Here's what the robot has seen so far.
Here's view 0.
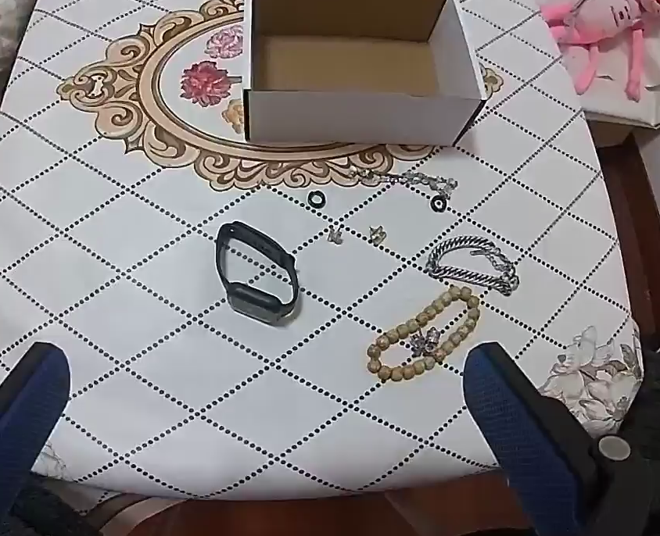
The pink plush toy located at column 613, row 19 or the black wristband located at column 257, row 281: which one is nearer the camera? The black wristband.
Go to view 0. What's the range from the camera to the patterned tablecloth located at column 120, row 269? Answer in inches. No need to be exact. 13 inches.
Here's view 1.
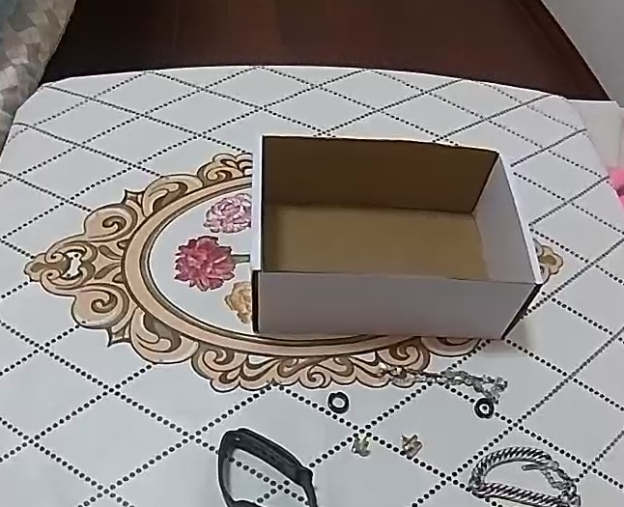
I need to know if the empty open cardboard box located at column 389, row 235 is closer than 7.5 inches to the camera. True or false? False.
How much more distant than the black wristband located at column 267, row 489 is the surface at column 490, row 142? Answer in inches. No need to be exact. 8 inches.
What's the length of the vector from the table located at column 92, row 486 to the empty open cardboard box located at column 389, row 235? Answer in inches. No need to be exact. 11 inches.
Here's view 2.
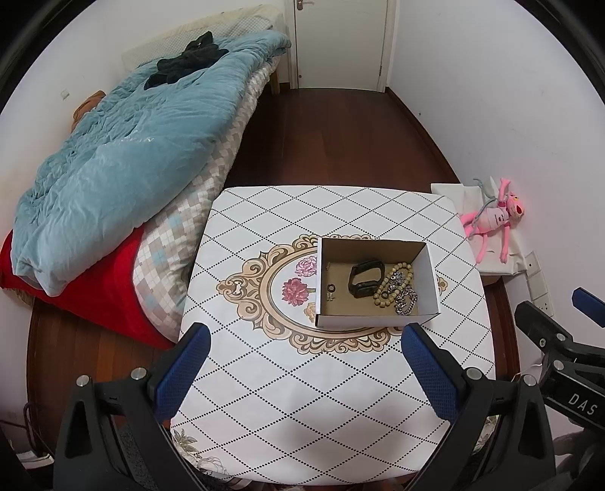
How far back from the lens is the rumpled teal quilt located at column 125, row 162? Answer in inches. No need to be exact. 13 inches.
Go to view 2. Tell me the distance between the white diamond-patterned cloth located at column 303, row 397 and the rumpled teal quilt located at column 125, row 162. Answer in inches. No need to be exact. 21 inches.
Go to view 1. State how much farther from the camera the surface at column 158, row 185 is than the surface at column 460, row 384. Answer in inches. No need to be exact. 3 inches.
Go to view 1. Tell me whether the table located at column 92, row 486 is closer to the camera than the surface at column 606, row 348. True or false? True.
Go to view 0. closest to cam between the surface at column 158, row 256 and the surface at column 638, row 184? The surface at column 158, row 256.
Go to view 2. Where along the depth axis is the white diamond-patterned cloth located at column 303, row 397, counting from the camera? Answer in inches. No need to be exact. 12 inches.
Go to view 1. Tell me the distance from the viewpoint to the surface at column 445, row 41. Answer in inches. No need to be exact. 57 inches.
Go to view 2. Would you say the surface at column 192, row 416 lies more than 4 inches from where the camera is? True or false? True.
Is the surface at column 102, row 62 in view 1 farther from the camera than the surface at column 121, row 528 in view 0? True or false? True.
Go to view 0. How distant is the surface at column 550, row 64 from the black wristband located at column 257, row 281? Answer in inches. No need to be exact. 15 inches.
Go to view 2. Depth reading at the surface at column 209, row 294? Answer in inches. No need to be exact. 15 inches.
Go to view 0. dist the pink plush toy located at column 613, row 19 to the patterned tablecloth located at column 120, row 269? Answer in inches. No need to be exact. 38 inches.
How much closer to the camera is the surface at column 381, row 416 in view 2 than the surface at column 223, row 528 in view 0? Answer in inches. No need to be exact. 16 inches.
